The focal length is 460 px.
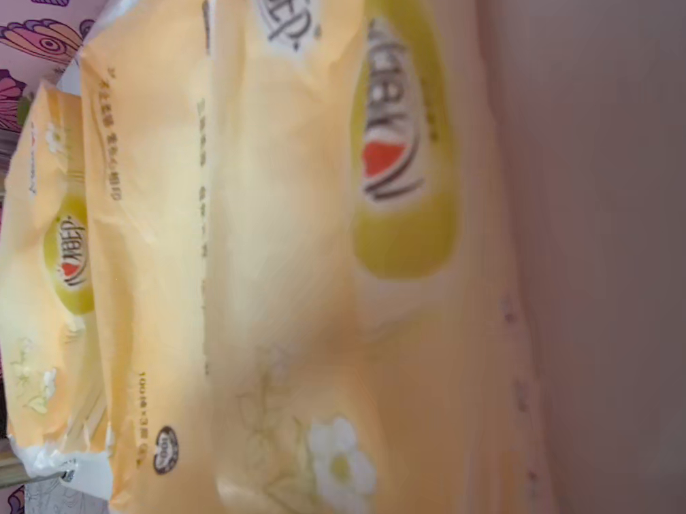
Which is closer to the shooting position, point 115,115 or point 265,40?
point 265,40

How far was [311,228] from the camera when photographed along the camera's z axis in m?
0.07

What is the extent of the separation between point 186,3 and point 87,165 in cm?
5.2

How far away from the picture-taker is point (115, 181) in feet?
0.39

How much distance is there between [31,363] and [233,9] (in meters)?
0.14

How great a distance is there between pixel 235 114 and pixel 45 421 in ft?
0.41

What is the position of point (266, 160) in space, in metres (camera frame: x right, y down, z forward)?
(-0.014, -0.016, 0.082)

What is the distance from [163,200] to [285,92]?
1.71 inches

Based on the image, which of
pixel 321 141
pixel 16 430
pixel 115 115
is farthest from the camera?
pixel 16 430

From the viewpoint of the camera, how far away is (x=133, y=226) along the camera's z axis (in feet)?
0.37

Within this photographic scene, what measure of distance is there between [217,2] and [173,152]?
0.03 meters

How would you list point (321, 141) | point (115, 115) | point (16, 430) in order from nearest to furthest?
point (321, 141)
point (115, 115)
point (16, 430)

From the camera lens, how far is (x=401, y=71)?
0.08 meters

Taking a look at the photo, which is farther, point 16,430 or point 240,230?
point 16,430

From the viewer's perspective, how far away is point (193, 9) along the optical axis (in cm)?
10.5

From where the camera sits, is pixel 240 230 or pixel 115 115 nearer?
pixel 240 230

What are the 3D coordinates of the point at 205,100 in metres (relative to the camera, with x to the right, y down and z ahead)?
(-0.031, -0.032, 0.100)

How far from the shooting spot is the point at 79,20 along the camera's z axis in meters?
0.46

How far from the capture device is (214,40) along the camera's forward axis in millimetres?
93

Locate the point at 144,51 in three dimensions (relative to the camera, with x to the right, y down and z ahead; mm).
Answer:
(-52, -50, 117)

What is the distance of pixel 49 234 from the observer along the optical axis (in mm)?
138

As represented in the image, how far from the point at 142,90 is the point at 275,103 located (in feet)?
0.18

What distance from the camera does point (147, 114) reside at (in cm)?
11.5
